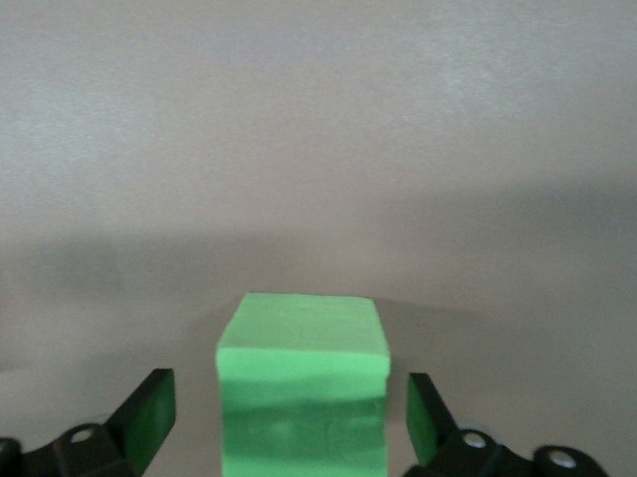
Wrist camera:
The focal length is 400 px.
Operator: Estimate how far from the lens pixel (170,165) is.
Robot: 0.178m.
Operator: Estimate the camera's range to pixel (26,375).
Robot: 0.196m.
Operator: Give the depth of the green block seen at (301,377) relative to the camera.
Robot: 0.131m.
